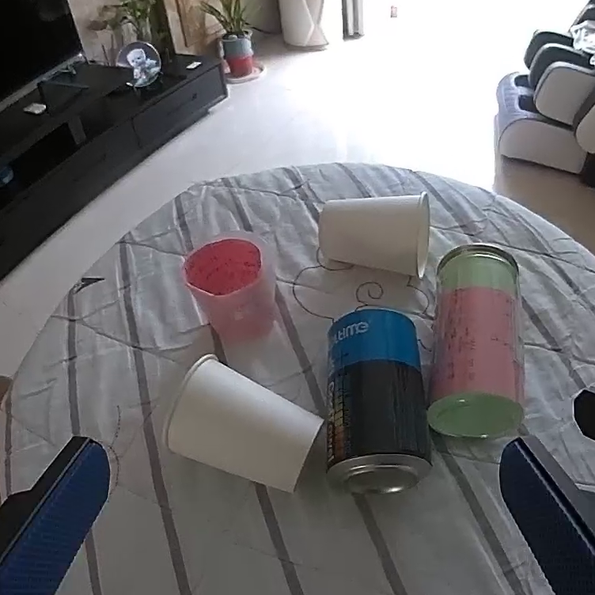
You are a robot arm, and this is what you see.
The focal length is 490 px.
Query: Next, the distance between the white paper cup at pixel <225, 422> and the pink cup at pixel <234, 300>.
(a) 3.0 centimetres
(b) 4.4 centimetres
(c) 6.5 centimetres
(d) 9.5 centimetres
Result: d
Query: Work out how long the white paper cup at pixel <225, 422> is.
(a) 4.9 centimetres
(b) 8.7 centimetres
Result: b
